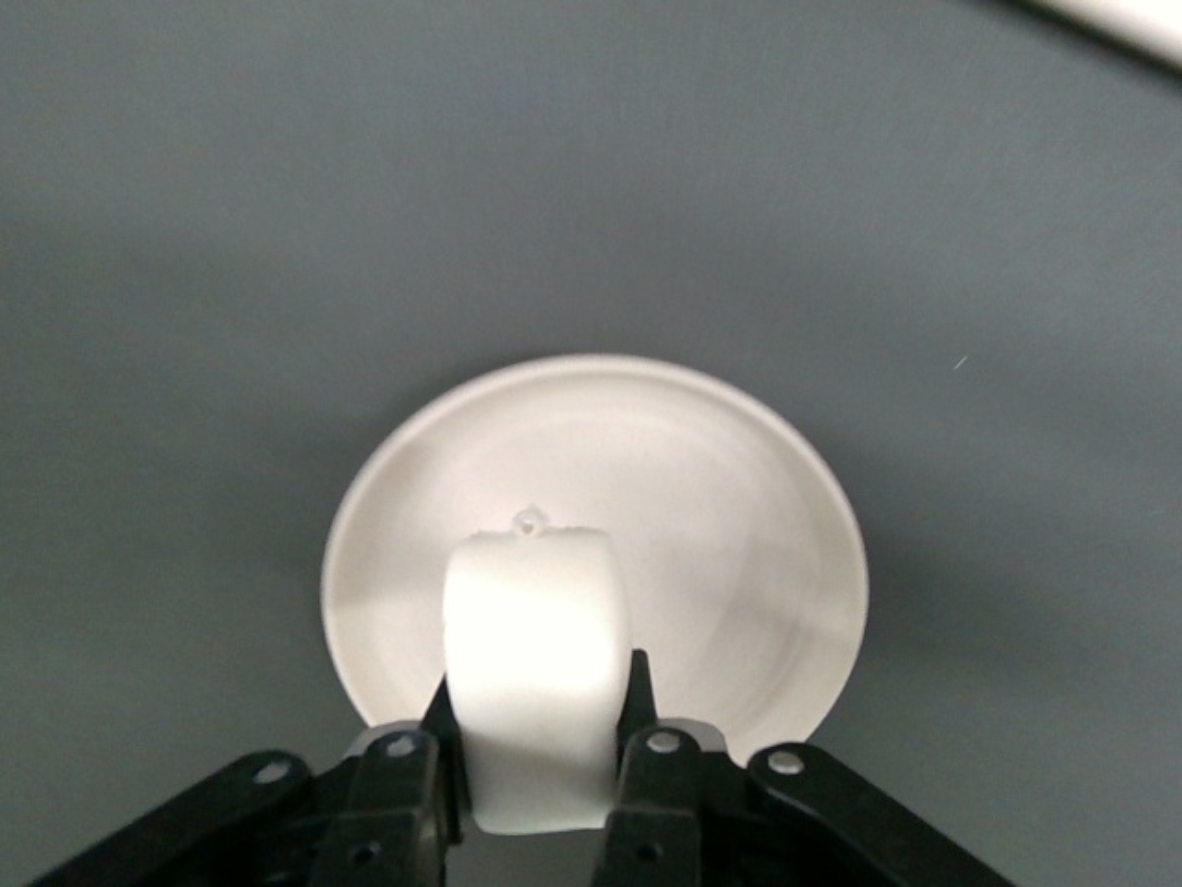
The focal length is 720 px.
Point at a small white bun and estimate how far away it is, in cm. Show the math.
Position in the image: (532, 658)
Edges: (528, 539), (548, 830)
Span in pixels = √((548 − 528)² + (830 − 539)²) = 292 px
Actual span ≈ 5.6 cm
Distance = focal length × actual span ÷ span in pixels = 720 × 5.6 ÷ 292 = 13.8 cm
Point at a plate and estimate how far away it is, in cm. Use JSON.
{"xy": [739, 536], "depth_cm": 27.4}
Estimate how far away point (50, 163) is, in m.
0.231
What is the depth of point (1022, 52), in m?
0.227
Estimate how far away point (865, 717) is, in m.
0.314
